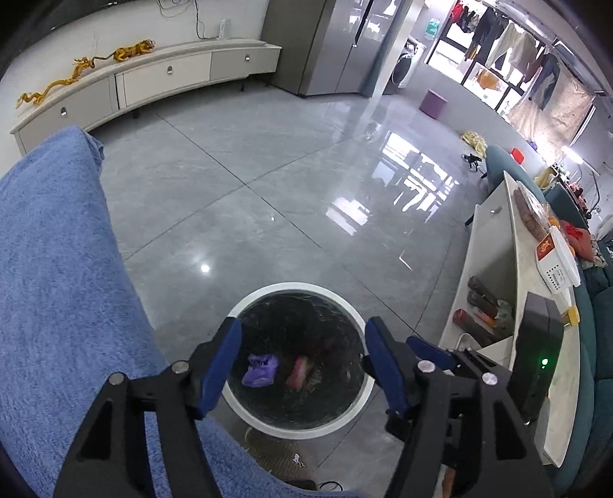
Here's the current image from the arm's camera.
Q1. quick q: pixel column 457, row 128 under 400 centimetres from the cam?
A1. Yep.

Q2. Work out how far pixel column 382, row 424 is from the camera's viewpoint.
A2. 51.6 centimetres.

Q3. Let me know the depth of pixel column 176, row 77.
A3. 90.3 centimetres from the camera.

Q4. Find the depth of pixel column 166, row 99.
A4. Maybe 114.2 centimetres.

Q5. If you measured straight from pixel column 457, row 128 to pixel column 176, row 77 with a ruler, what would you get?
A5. My estimate is 351.8 centimetres.

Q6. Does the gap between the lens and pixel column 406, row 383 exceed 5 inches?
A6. Nope.

